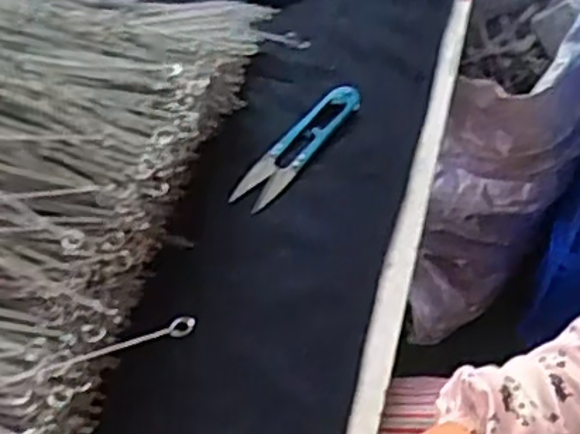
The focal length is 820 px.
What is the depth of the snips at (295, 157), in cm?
55.8
